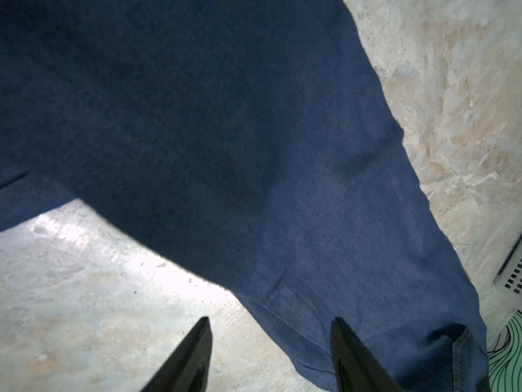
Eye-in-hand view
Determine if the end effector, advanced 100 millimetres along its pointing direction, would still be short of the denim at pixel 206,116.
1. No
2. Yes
1
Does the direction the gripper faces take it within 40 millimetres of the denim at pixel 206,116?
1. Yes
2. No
2
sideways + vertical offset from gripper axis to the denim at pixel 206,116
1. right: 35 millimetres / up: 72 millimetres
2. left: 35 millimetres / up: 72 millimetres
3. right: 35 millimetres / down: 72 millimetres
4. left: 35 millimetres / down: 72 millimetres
2
